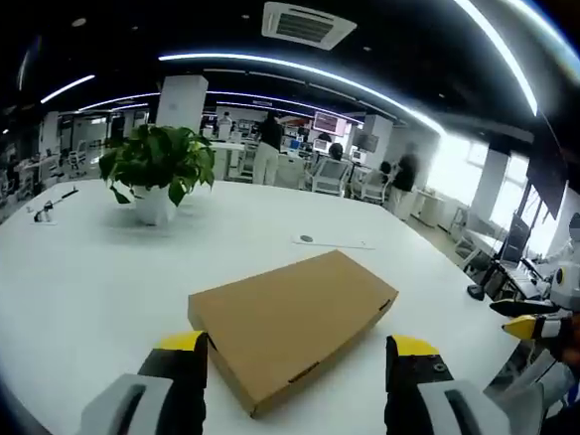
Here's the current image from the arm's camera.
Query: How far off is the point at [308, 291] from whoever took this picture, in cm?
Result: Around 28.2 centimeters.
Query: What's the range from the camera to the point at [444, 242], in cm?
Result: Around 312.0 centimeters.
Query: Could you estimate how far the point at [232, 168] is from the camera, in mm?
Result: Around 3362 millimeters.
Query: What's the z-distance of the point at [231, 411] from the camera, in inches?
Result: Around 6.4 inches.
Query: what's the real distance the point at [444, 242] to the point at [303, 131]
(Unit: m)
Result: Around 4.585 meters.
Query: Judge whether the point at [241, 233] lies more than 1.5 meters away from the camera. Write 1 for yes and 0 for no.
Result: 0
